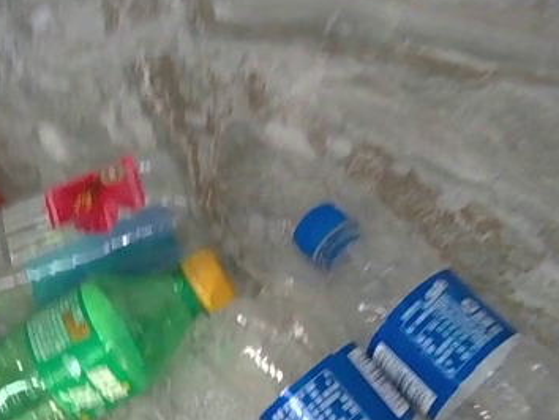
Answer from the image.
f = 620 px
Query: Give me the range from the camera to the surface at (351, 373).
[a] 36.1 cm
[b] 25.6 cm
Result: [b]
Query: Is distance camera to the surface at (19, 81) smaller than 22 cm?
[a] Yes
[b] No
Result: [b]
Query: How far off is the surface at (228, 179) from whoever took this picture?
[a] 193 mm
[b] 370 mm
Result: [b]
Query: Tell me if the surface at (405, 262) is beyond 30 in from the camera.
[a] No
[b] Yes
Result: [a]
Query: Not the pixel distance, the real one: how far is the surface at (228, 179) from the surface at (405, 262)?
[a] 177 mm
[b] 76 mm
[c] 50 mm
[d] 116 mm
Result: [d]
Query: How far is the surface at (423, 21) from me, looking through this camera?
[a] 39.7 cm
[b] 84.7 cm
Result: [a]
